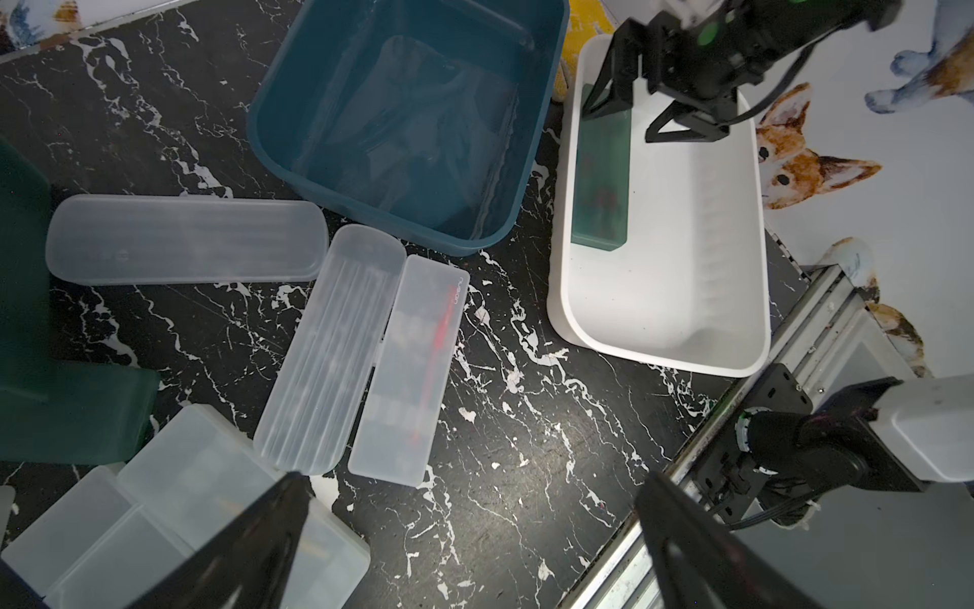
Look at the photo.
Prompt: To grab the white storage box at (664, 301), do I steer left or right?
Response: right

Prompt: Along the gripper's forward direction, how far do the fingertips have left to the white storage box at (664, 301)?
Response: roughly 12.3 in

